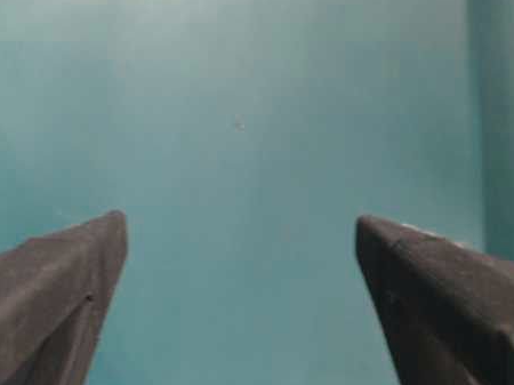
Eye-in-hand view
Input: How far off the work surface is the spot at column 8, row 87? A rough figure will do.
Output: Approximately 0 cm
